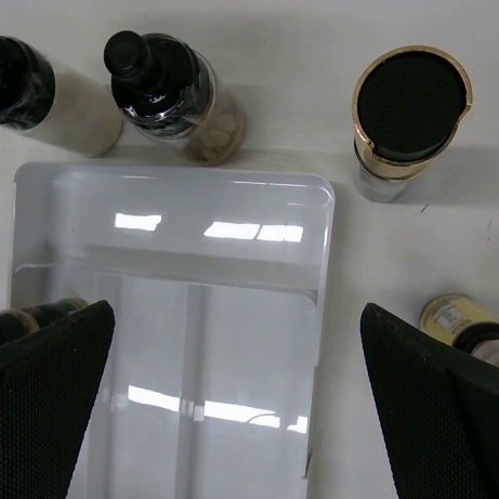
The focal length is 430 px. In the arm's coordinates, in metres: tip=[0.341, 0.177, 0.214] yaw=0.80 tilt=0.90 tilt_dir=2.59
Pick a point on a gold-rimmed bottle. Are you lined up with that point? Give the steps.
Gold-rimmed bottle: at (412, 108)
Going straight down, the gripper lands at: (311, 281)
Gap right in the image ≈ 0.062 m
Gap up in the image ≈ 0.075 m
Image right, in the arm's axes = (cos(yaw), sin(yaw)) = (cos(0.80), sin(0.80)) = (0.697, 0.717)
Image up, in the arm's axes = (-sin(yaw), cos(yaw)) = (-0.717, 0.697)
Move = gap right * image right + gap up * image up = 0.062 * (0.697, 0.717) + 0.075 * (-0.717, 0.697) = (-0.011, 0.097) m
Goal = tip + move = (0.341, 0.177) + (-0.011, 0.097) = (0.330, 0.274) m
Length of the move = sqrt((-0.011)^2 + 0.097^2) = 0.098 m
Lined up (within 0.02 m)? 0.098 >= 0.02, so no
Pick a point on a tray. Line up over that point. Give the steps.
Tray: at (168, 179)
Going straight down, the gripper lands at: (311, 281)
Gap right in the image ≈ -0.123 m
Gap up in the image ≈ 0.086 m
Image right, in the arm's axes = (cos(yaw), sin(yaw)) = (cos(0.80), sin(0.80)) = (0.697, 0.717)
Image up, in the arm's axes = (-sin(yaw), cos(yaw)) = (-0.717, 0.697)
Move = gap right * image right + gap up * image up = -0.123 * (0.697, 0.717) + 0.086 * (-0.717, 0.697) = (-0.147, -0.028) m
Goal = tip + move = (0.341, 0.177) + (-0.147, -0.028) = (0.194, 0.149) m
Length of the move = sqrt((-0.147)^2 + (-0.028)^2) = 0.150 m
Lined up already (within 0.02 m)? 0.150 >= 0.02, so no
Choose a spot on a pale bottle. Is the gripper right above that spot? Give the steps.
Pale bottle: at (75, 114)
Going straight down, the gripper lands at: (311, 281)
Gap right in the image ≈ -0.169 m
Gap up in the image ≈ 0.127 m
Image right, in the arm's axes = (cos(yaw), sin(yaw)) = (cos(0.80), sin(0.80)) = (0.697, 0.717)
Image up, in the arm's axes = (-sin(yaw), cos(yaw)) = (-0.717, 0.697)
Move = gap right * image right + gap up * image up = -0.169 * (0.697, 0.717) + 0.127 * (-0.717, 0.697) = (-0.209, -0.033) m
Goal = tip + move = (0.341, 0.177) + (-0.209, -0.033) = (0.132, 0.144) m
Length of the move = sqrt((-0.209)^2 + (-0.033)^2) = 0.212 m
Lined up (within 0.02 m)? 0.212 >= 0.02, so no
